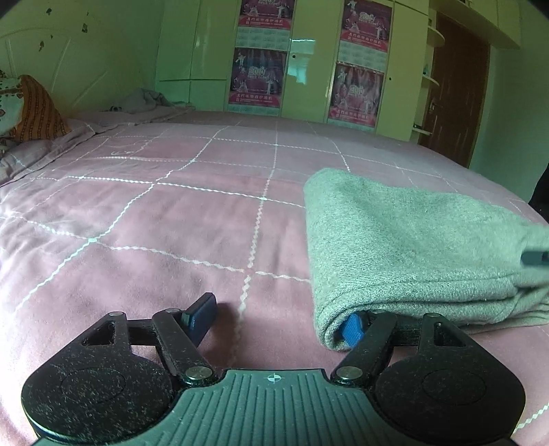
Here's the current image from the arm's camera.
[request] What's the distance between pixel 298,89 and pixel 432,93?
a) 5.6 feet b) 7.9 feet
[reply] a
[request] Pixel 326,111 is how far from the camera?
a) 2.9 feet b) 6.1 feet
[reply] b
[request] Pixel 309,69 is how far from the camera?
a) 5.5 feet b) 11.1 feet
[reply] a
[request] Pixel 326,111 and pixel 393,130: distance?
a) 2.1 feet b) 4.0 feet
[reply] a
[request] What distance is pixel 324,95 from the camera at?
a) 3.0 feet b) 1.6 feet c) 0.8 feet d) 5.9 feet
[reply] d
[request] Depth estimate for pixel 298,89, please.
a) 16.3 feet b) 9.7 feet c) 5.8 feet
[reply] c
